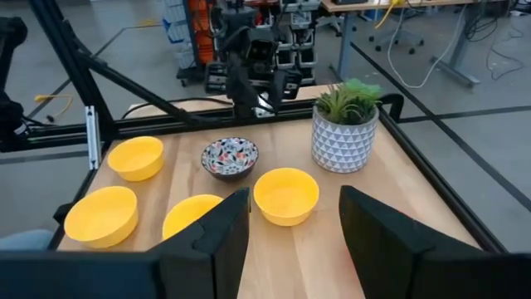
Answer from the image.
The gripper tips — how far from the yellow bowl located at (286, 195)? About 43.0 centimeters.
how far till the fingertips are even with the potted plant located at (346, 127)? Approx. 39.0 centimeters.
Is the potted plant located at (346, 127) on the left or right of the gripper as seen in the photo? Right, as far as I can tell.
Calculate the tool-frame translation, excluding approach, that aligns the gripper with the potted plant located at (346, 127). Go 13.7 centimeters right and 7.9 centimeters down.
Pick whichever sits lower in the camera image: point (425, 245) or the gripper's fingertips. Point (425, 245) is lower in the camera image.
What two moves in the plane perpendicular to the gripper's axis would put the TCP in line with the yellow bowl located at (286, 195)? The gripper should go 2.7 centimeters right and 21.4 centimeters down.
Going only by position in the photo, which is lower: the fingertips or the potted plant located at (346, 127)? The fingertips are lower in the photo.
